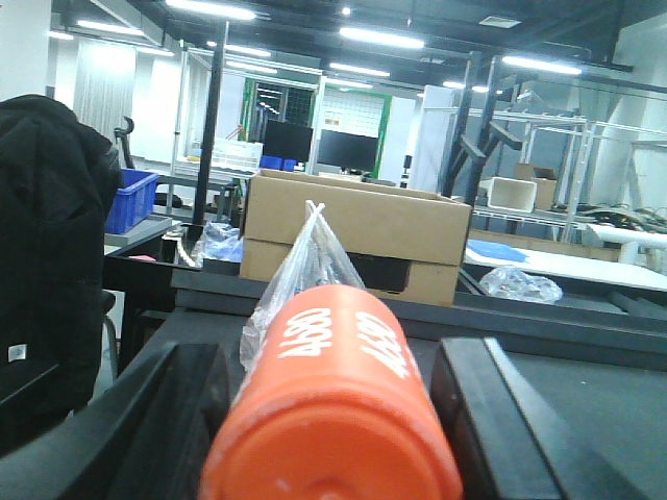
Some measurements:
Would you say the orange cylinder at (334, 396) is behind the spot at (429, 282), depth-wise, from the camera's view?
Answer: No
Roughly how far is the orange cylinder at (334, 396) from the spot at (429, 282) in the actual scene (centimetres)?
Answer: About 101.3cm
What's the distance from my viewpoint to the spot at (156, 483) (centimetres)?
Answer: About 7.2cm
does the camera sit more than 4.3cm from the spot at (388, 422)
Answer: Yes
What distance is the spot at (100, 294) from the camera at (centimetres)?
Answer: About 110.4cm
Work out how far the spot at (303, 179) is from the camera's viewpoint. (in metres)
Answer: About 1.092m
